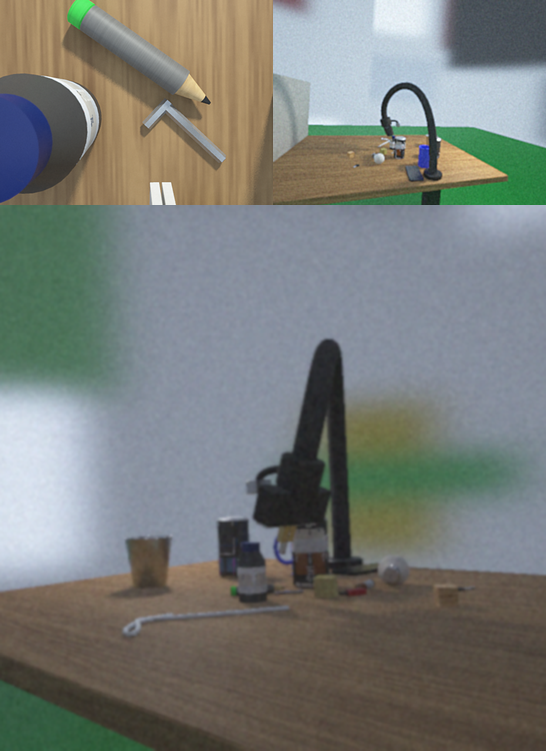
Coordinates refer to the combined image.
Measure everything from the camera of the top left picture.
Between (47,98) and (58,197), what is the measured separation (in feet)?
0.314

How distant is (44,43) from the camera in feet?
0.533

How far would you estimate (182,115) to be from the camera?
16.2 centimetres

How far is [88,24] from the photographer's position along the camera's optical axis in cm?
14.7

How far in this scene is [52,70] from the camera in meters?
0.163

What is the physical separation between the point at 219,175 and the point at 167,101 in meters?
0.055

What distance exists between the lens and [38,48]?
0.162m

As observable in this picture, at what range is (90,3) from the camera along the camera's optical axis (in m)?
0.149

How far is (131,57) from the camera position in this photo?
0.490 feet

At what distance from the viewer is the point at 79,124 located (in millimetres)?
100

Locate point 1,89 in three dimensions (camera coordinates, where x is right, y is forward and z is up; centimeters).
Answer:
(-4.4, 8.9, 0.4)

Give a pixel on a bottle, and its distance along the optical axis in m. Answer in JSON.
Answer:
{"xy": [18, 136], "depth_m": 0.073}

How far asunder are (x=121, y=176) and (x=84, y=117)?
2.78 inches

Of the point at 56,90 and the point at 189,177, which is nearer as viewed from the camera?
the point at 56,90

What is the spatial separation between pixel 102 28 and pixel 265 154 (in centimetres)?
12.0

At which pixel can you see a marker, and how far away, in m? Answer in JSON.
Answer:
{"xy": [134, 50], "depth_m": 0.148}

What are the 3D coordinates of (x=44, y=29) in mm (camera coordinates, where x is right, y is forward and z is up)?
(-54, 162, 43)

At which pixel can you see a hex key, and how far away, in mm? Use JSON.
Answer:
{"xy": [185, 127], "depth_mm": 161}

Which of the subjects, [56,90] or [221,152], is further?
[221,152]

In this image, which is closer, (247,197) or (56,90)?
(56,90)
